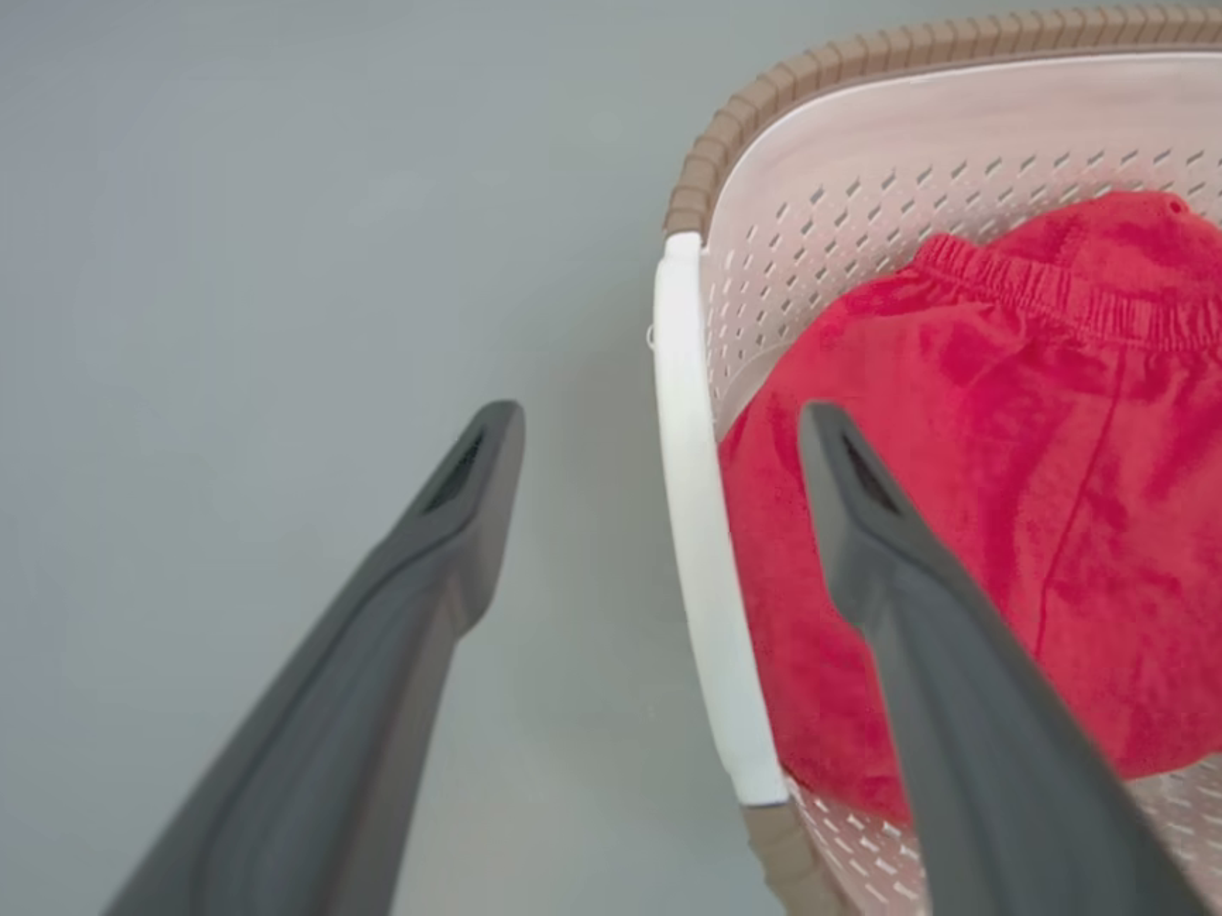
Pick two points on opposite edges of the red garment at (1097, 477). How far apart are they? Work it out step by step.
Actual size ≈ 16.6 cm
Endpoints: (1045, 215), (1156, 772)
Apparent size = √((1156 − 1045)² + (772 − 215)²) = 568 px
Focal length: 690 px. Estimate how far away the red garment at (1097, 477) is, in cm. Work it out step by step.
Depth = focal length × actual size / apparent size = 690 × 16.6 / 568 = 20.2 cm
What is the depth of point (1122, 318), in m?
0.21
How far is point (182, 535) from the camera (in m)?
0.27
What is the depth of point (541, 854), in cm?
23.5
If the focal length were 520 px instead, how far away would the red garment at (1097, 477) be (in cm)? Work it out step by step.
Depth = focal length × actual size / apparent size = 520 × 16.6 / 568 = 15.2 cm
